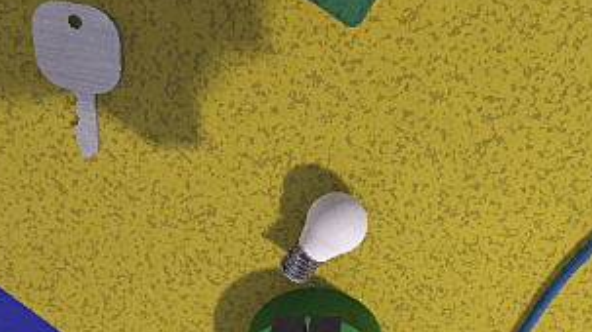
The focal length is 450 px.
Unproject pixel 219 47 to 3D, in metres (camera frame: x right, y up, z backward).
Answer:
(-0.023, 0.036, -0.151)

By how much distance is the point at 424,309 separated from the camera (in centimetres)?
17.3

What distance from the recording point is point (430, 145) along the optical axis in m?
0.152

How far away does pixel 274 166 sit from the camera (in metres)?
0.161

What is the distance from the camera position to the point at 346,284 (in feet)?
0.567

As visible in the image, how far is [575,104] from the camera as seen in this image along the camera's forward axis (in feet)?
0.469

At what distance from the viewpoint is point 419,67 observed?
0.145 metres

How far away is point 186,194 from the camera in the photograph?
6.61 inches

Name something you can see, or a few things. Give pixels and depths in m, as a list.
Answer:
- key [81, 59]: 0.154 m
- bulb [325, 235]: 0.145 m

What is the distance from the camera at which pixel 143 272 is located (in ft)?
0.591

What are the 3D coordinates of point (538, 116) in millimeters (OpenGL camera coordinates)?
(81, 16, -145)
